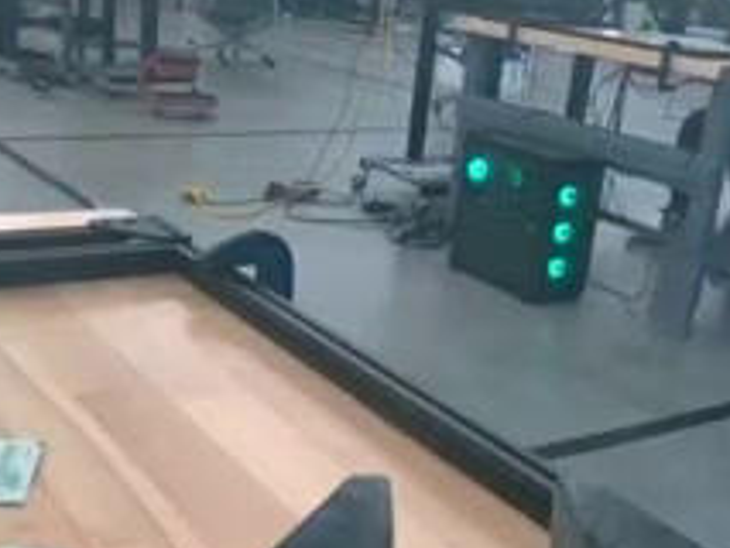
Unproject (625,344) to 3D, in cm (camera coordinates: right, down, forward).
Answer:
(74.5, 20.4, 317.9)

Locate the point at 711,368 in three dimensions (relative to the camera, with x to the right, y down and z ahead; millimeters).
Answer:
(957, 263, 3066)

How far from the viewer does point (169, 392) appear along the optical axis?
61.8cm

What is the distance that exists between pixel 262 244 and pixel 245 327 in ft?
0.352

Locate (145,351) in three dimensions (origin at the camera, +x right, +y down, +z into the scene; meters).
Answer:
(-0.135, 0.048, 0.677)

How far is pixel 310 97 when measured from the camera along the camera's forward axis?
4.847 metres

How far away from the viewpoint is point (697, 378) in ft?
9.825

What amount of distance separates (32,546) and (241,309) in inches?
12.48

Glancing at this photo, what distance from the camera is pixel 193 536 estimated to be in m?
0.475

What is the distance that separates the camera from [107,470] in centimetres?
52.3

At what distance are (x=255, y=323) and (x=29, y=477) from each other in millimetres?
248

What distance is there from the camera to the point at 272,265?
825 millimetres

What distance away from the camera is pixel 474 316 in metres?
3.297

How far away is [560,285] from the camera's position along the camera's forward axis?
3563 mm

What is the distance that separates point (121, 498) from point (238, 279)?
0.301 m

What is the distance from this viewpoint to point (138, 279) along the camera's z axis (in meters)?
0.809

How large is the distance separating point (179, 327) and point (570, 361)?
2397 millimetres
